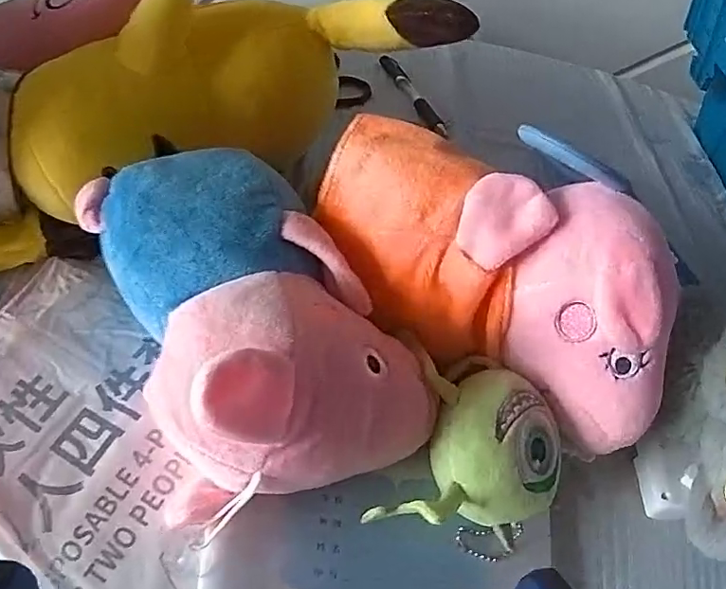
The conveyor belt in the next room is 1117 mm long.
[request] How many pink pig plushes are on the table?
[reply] There are two pink pig plushes.
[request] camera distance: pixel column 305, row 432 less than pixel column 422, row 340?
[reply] Yes
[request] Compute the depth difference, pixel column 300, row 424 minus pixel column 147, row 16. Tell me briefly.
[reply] About -8.4 cm.
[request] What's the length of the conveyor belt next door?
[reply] The conveyor belt is 1117 mm long.
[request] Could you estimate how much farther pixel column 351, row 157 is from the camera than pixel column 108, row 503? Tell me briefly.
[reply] Pixel column 351, row 157 is 4.4 cm farther back.
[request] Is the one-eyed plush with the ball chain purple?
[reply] No, the one-eyed plush is light green.
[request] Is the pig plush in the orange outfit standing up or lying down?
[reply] It's lying down on its side.
